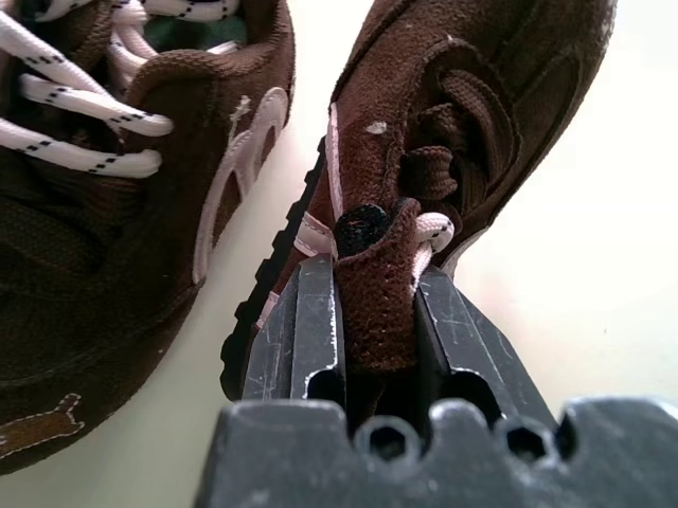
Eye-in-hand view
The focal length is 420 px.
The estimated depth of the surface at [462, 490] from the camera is 0.04 m.
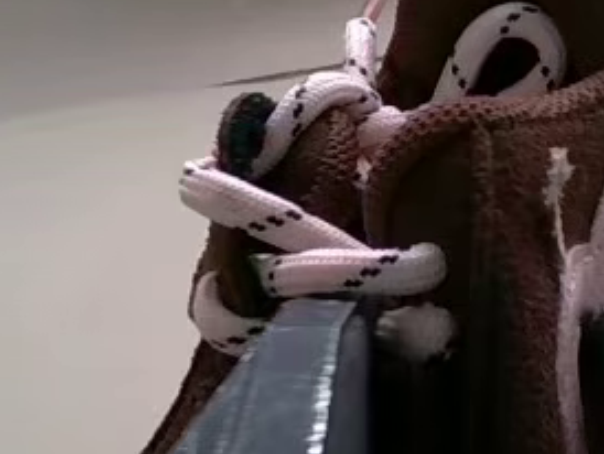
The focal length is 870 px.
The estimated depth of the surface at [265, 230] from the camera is 0.10 m.
